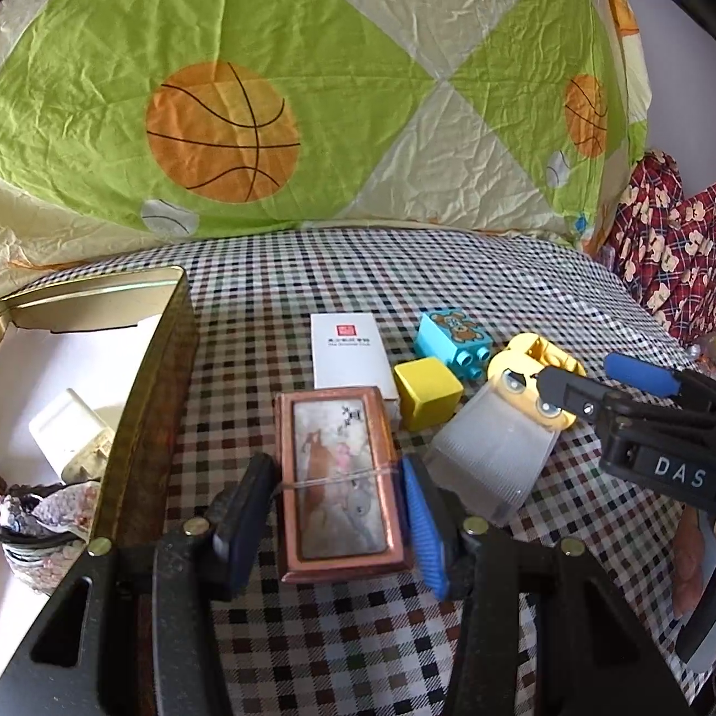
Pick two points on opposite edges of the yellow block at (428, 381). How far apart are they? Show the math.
Real size ≈ 3.7 cm
Edges: (425, 358), (435, 424)
Apparent size = √((435 − 425)² + (424 − 358)²) = 67 px
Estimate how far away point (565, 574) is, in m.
0.05
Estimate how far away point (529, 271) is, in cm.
35.7
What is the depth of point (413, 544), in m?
0.10
